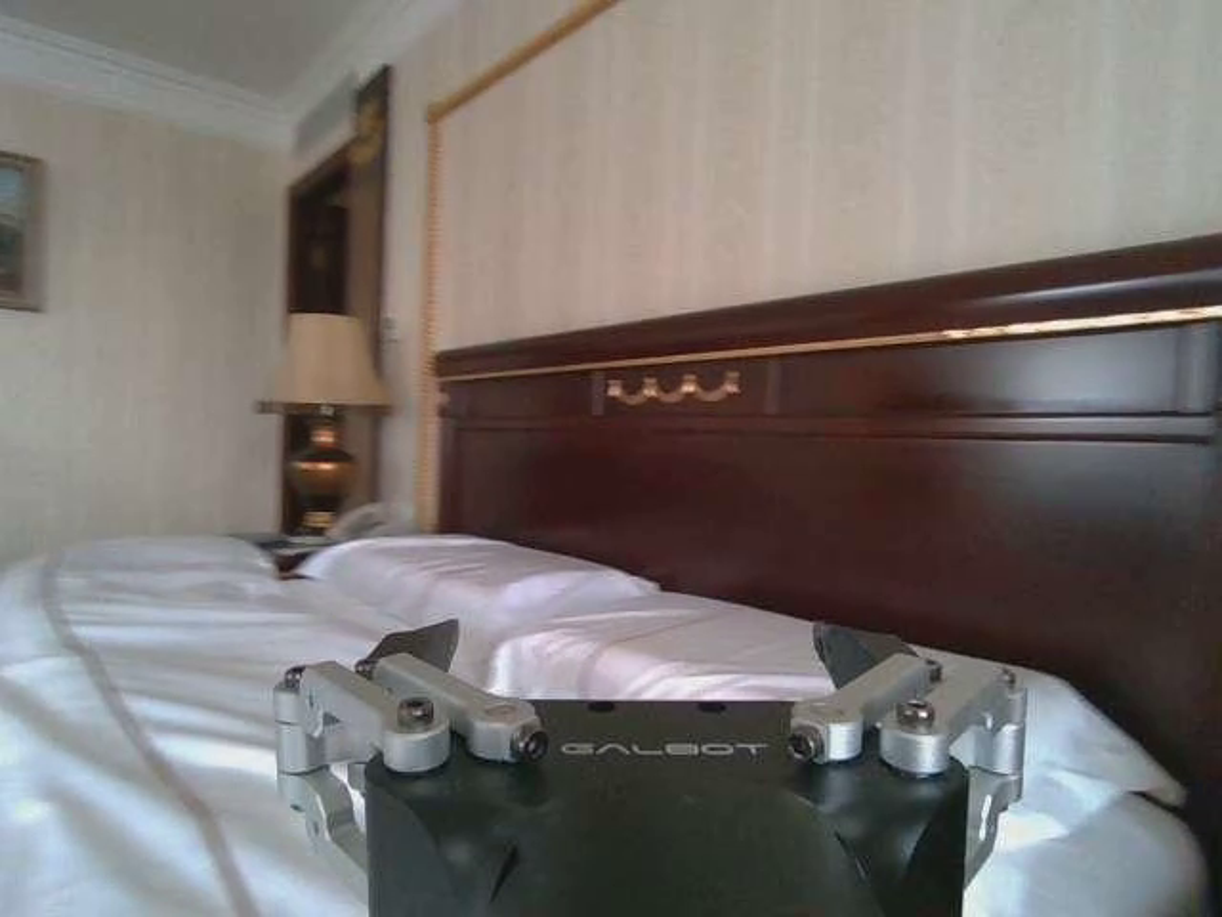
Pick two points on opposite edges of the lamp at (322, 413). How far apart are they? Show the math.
Physical size ≈ 59.3 cm
Opposite edges: (298, 494), (351, 318)
Size in pixels = √((351 − 298)² + (494 − 318)²) = 184 px
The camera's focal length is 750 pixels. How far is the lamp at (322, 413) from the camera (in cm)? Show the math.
Depth = focal length × physical size ÷ size in pixels = 750 × 59.3 ÷ 184 = 241.7 cm
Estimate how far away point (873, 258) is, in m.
1.173
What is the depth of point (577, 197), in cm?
176.3
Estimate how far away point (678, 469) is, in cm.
144.5
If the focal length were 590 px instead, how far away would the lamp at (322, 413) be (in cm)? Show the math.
Depth = focal length × physical size ÷ size in pixels = 590 × 59.3 ÷ 184 = 190.1 cm
